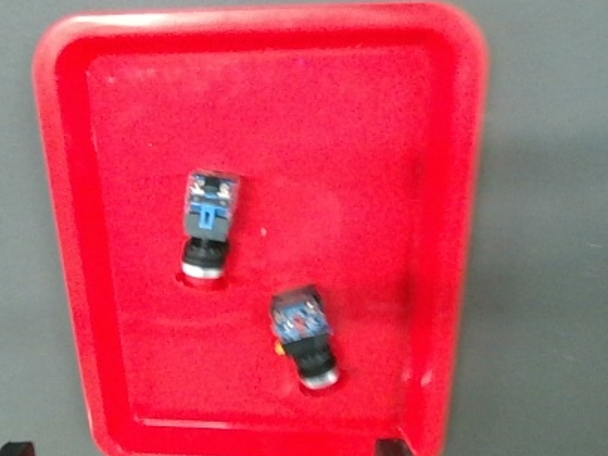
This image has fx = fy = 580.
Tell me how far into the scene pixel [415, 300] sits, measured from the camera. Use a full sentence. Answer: Pixel [415, 300] has a depth from the camera of 0.416 meters.
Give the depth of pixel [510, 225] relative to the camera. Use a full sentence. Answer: The camera sees pixel [510, 225] at a depth of 0.401 meters.
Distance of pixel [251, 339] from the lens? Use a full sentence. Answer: Relative to the camera, pixel [251, 339] sits at a depth of 0.430 meters.
